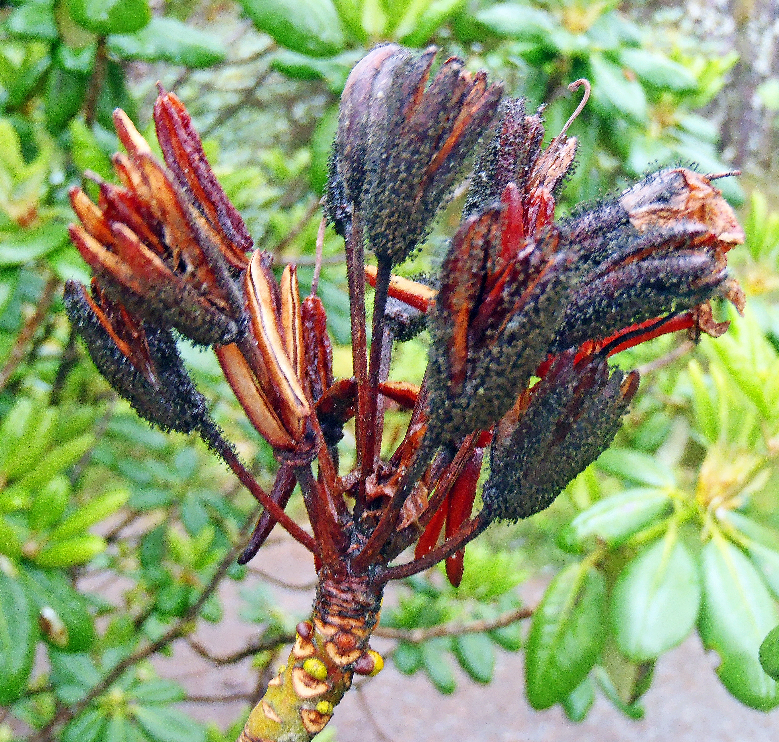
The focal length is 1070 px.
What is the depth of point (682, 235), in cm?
9.2
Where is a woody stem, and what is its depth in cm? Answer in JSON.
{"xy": [359, 339], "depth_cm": 10.1}
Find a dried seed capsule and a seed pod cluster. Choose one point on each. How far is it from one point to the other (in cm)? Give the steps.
Dried seed capsule: at (491, 322), depth ≈ 8.7 cm
Seed pod cluster: at (159, 247), depth ≈ 9.1 cm
Gap across the image ≈ 2.9 cm
Depth gap = 9.1 - 8.7 = 0.4 cm
Distance = sqrt(gap across the image^2 + depth gap^2) = sqrt(2.9^2 + 0.4^2) = 2.9 cm
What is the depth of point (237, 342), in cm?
9.7
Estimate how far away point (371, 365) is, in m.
0.099
